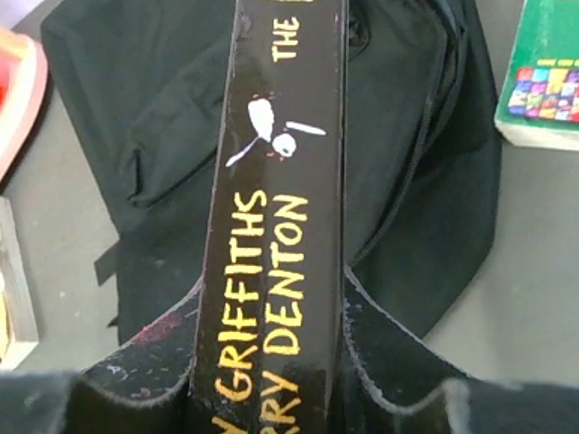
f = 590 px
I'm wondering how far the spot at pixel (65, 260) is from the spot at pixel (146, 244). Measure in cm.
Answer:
16.9 cm
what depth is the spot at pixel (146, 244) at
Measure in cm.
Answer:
43.1 cm
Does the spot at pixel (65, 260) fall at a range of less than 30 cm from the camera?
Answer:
no
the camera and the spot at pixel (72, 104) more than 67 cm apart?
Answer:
no
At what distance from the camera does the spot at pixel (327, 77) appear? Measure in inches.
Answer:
3.6 in
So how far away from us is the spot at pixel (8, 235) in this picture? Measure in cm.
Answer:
62.4 cm
